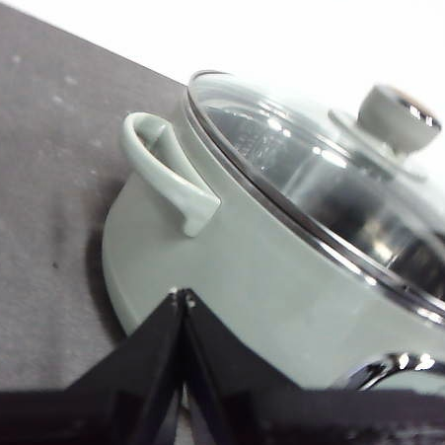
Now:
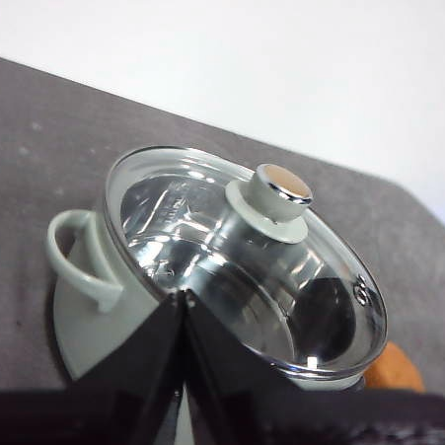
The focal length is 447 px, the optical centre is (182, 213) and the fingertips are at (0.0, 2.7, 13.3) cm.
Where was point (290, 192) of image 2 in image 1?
[419, 111]
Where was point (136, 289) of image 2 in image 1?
[240, 201]
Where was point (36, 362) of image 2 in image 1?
[75, 311]
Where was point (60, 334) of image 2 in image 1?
[113, 275]
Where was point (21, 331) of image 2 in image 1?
[58, 274]
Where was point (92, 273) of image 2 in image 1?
[180, 176]
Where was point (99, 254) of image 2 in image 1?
[184, 161]
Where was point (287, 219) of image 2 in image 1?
[411, 148]
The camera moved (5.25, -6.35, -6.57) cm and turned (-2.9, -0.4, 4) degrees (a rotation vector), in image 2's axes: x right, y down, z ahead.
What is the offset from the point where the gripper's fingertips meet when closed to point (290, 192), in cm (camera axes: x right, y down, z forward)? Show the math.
Same point in image 1: (419, 111)
Lens distortion: small
Without the rotation = (419, 111) rotated by (2.9, 0.4, -4) degrees = (418, 70)
Shift in x = 418 - 290 = 128 px
Pixels from centre = 418 - 182 = 236 px
Depth = (focal length · move right - pixels from centre · move ahead) / shift = (447 · 5.25 - 236 · (-6.57)) / 128 = (2346.75 - (-1550.52)) / 128 = 3897.27 / 128 = 30.4 cm
Right of the camera = (x - centre x) · depth / focal length = (290 - 182) · 30.4 / 447 = 7.3 cm
Down from the camera = (y - centre y) · depth / focal length = (192 - 213) · 30.4 / 447 = -1.4 cm
Offset = (right, down, depth) - fingertips = (7.3, -1.4, 30.4) - (0.0, 2.7, 13.3) = (7.3, -4.1, 17.1) cm
Would closing now pinch that exact spot? no
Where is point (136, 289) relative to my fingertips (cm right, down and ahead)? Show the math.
Same point in image 1: (240, 201)
Lens distortion: small
Without the rotation = (240, 201) rotated by (2.9, 0.4, -4) degrees = (242, 174)
Shift in y = 174 - 289 = -115 px
Pixels from centre = 174 - 213 = -39 px
Depth = (focal length · move down - pixels from centre · move ahead) / shift = (447 · (-6.35) - (-39) · (-6.57)) / (-115) = (-2838.45 - 256.23) / (-115) = -3094.68 / (-115) = 26.9 cm
Right of the camera = (x - centre x) · depth / focal length = (136 - 182) · 26.9 / 447 = -2.8 cm
Down from the camera = (y - centre y) · depth / focal length = (289 - 213) · 26.9 / 447 = 4.6 cm
Offset = (right, down, depth) - fingertips = (-2.8, 4.6, 26.9) - (0.0, 2.7, 13.3) = (-2.8, 1.9, 13.6) cm
Would closing now pinch that exact spot? no
